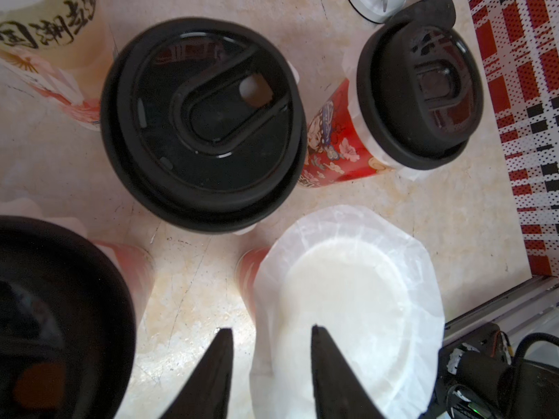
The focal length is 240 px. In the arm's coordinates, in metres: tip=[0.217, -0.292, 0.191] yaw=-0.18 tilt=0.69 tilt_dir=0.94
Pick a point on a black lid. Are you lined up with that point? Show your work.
Black lid: pixel (208, 154)
Going straight down, the gripper lands at: (265, 333)
Gap right in the image ~ -0.027 m
Gap up in the image ~ 0.068 m
Image right, in the arm's axes = (cos(yaw), sin(yaw)) = (cos(-0.18), sin(-0.18)) = (0.984, -0.179)
Image up, in the arm's axes = (-sin(yaw), cos(yaw)) = (0.179, 0.984)
Move = gap right * image right + gap up * image up = -0.027 * (0.984, -0.179) + 0.068 * (0.179, 0.984) = (-0.014, 0.072) m
Target = tip + move = (0.217, -0.292) + (-0.014, 0.072) = (0.203, -0.220) m
Length of the move = sqrt((-0.014)**2 + 0.072**2) = 0.073 m
Lined up (within 0.02 m)? 0.073 >= 0.02, so no
